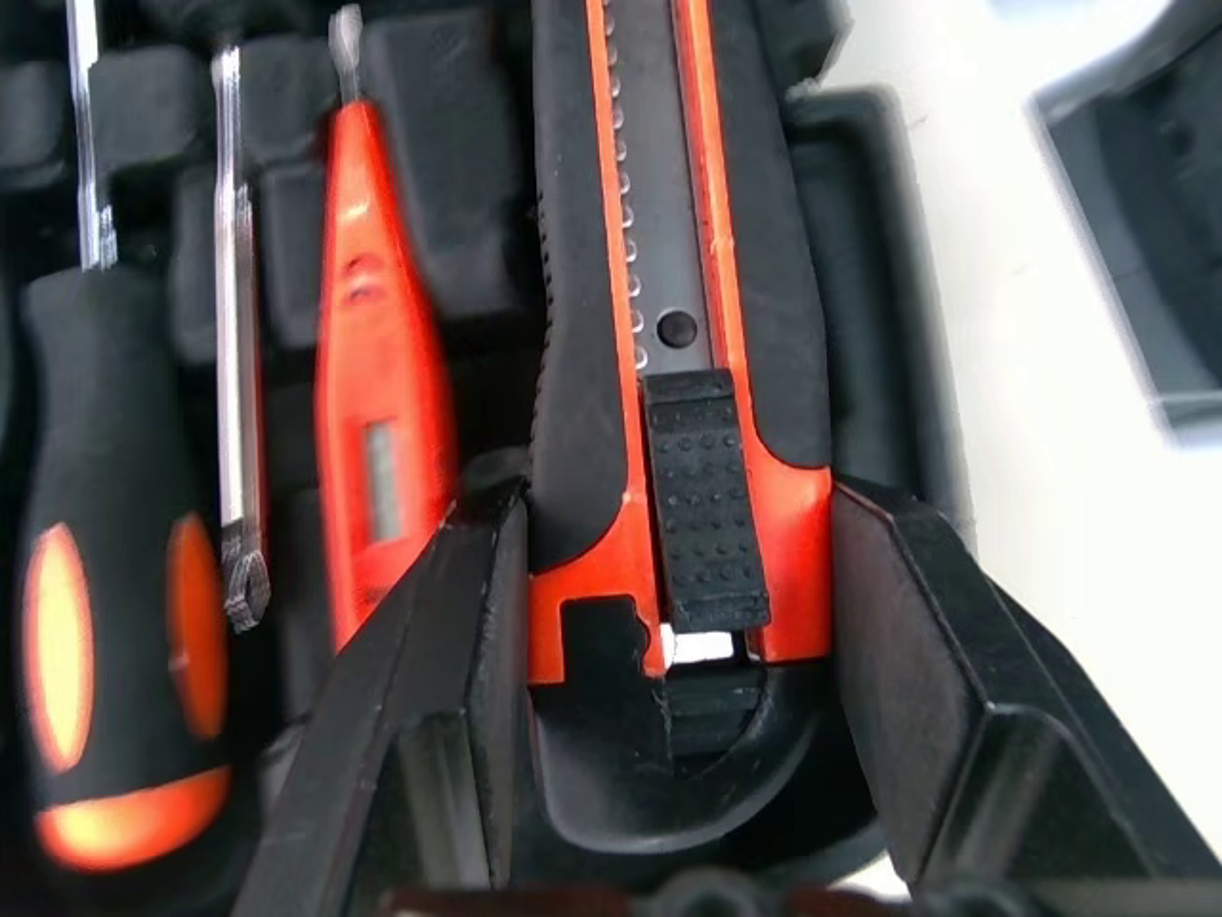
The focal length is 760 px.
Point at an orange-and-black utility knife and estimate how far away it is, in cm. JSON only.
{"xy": [680, 449], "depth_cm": 9.7}
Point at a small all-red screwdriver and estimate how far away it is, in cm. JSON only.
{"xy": [388, 463], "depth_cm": 10.1}
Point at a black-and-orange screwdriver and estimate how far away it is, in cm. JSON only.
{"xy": [121, 591], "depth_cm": 9.8}
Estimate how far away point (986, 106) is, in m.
0.14
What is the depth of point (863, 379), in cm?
10.1
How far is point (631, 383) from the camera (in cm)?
10.0
